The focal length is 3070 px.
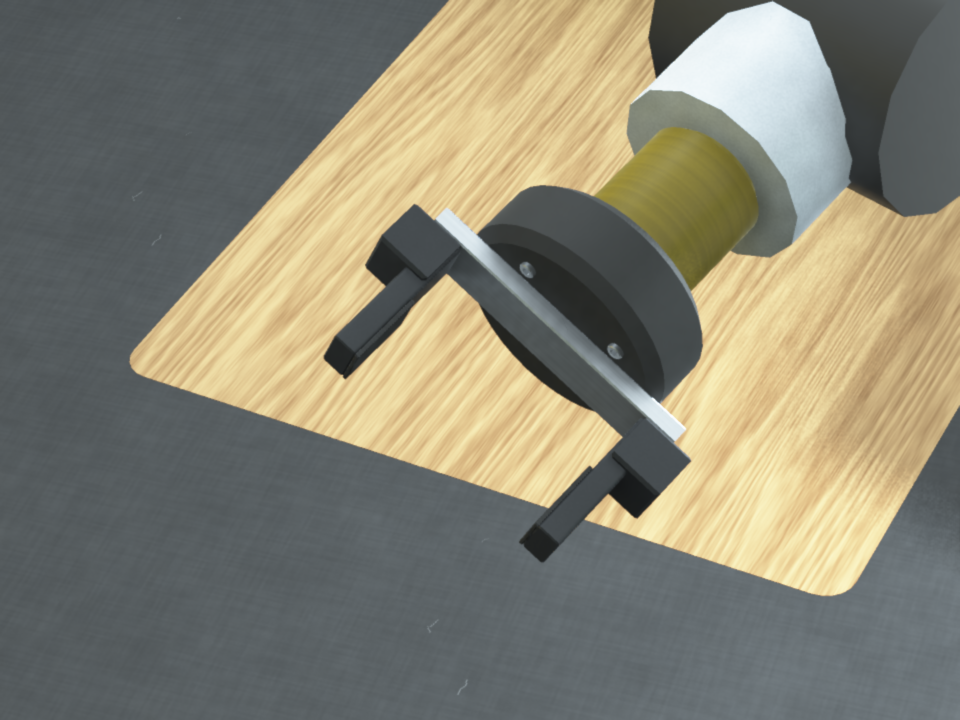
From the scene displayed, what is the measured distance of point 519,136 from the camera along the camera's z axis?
1.583m

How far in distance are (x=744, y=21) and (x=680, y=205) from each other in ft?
0.216

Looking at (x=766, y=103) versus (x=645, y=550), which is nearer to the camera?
(x=766, y=103)

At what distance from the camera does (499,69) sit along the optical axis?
162.9 centimetres

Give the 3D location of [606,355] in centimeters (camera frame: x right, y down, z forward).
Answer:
(3.6, -0.1, 87.7)

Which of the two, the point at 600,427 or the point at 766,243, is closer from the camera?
the point at 766,243

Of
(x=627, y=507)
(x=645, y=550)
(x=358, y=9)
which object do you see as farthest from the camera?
(x=358, y=9)

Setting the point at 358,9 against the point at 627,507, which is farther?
the point at 358,9

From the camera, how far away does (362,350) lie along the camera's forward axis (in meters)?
0.859

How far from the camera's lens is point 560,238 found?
0.861 meters

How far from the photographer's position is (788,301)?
1.475 metres

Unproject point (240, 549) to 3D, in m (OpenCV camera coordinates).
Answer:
(-0.106, 0.084, 1.356)

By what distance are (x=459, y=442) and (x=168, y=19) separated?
0.385 meters

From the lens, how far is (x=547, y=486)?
138.1 cm

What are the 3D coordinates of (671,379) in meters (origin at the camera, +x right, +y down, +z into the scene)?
(0.055, 0.006, 0.876)

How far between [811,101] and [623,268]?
87mm

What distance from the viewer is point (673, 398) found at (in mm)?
1424

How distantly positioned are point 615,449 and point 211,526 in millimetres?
529

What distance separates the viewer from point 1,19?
1.680 m

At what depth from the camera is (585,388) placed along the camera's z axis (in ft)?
2.906

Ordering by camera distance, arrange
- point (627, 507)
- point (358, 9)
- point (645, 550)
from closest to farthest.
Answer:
point (627, 507)
point (645, 550)
point (358, 9)

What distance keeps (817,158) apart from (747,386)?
1.746ft

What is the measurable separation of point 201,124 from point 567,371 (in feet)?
2.443
